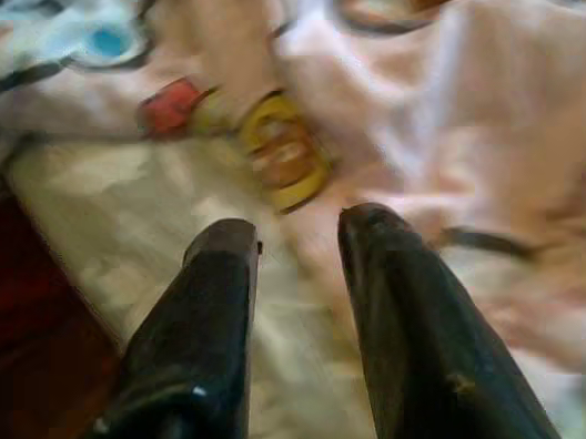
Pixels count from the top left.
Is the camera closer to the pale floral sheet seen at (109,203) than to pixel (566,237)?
No.
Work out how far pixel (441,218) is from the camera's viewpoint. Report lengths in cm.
24.9 cm.
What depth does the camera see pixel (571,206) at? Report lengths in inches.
9.3 in.
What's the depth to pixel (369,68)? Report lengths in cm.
26.5 cm.
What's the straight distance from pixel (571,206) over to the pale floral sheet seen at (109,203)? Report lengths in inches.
11.1 in.
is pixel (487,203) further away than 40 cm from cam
No.
